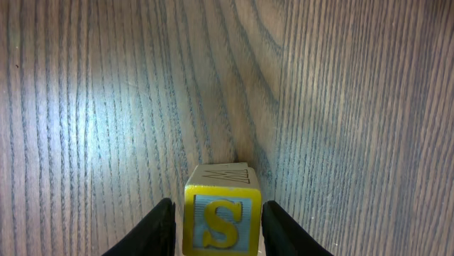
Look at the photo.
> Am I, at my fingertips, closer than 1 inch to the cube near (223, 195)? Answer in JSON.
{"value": true}
